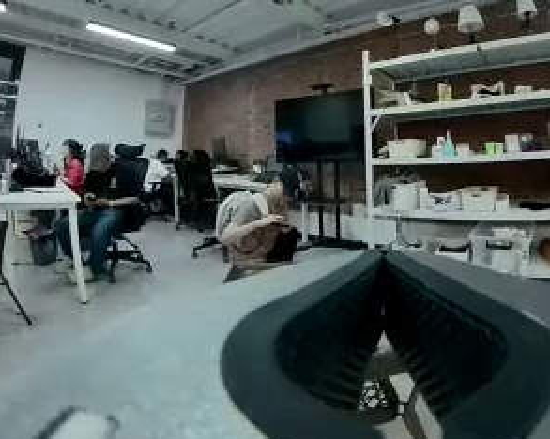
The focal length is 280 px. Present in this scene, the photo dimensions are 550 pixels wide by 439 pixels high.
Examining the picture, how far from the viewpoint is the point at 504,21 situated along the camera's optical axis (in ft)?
5.017

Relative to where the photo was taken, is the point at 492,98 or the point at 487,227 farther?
the point at 487,227

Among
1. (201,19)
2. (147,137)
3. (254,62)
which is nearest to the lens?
(201,19)

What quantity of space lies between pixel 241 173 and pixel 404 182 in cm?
288.0

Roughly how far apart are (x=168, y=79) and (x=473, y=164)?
555.6cm

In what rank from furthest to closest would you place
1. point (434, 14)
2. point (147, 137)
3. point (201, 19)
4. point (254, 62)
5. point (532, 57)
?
point (147, 137) > point (254, 62) > point (201, 19) > point (434, 14) > point (532, 57)

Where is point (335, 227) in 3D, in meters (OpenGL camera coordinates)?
(0.670, -0.112, -3.321)

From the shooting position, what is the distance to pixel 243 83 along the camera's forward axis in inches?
166.69

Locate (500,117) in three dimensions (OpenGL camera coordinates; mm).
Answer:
(1911, 771, -1817)

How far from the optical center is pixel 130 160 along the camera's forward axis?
9.204 feet

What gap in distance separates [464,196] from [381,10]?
2419mm

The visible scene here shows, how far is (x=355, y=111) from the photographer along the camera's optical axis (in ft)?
8.018

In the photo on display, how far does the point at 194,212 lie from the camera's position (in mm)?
3299

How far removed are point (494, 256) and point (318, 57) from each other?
2958mm

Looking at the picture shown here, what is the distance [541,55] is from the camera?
1.320 meters

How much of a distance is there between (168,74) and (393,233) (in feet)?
15.950

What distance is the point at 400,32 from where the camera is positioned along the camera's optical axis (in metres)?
2.310

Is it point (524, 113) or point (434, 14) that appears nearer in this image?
point (524, 113)

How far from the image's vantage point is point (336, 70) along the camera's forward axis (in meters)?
2.970

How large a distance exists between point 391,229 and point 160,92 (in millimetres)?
4903

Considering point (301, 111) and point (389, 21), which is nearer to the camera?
point (389, 21)

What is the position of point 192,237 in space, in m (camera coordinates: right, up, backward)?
(-1.105, -0.260, -4.141)

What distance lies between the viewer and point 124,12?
3.117m
